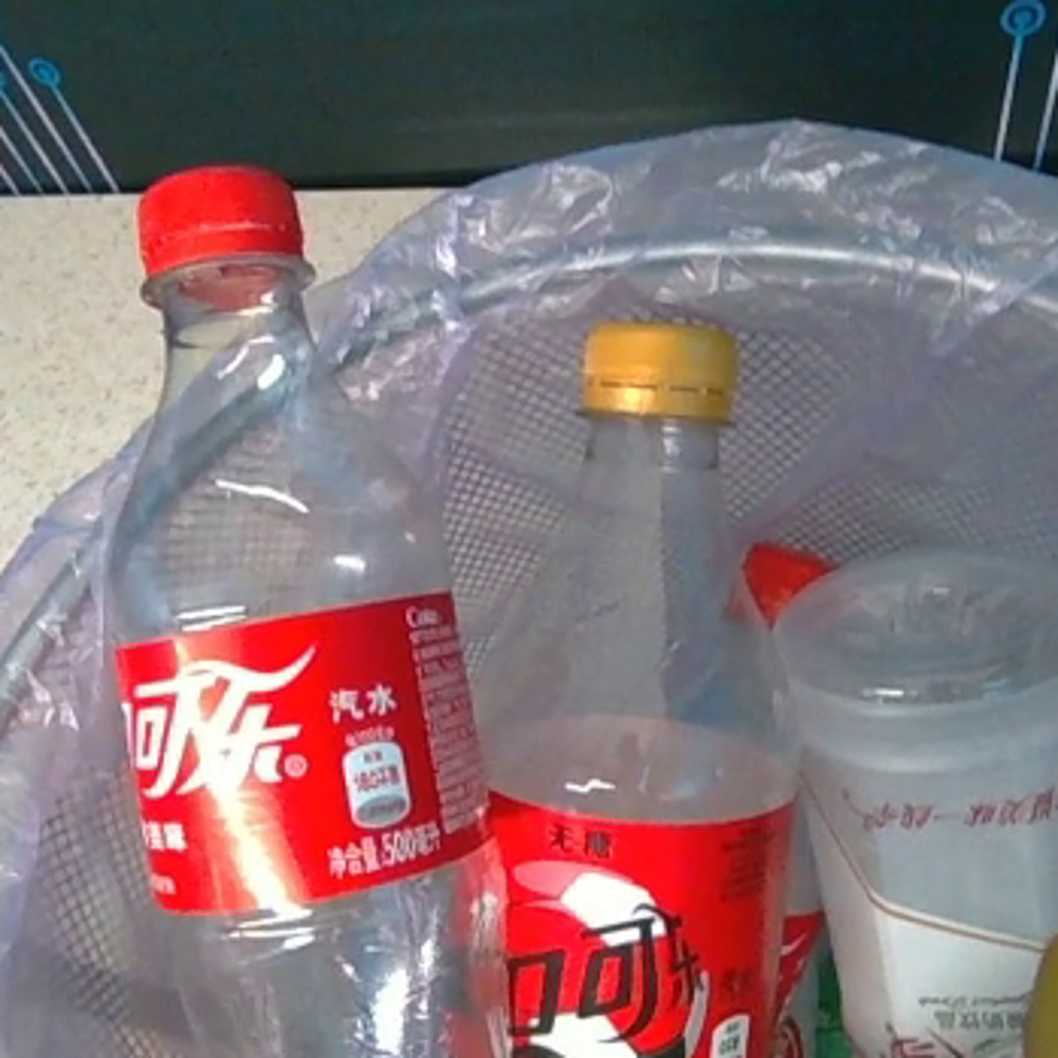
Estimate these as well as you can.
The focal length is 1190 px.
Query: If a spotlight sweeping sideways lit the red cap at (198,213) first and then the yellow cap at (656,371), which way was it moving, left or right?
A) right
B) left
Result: A
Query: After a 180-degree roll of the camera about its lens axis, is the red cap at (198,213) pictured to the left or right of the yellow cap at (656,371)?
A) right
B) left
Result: A
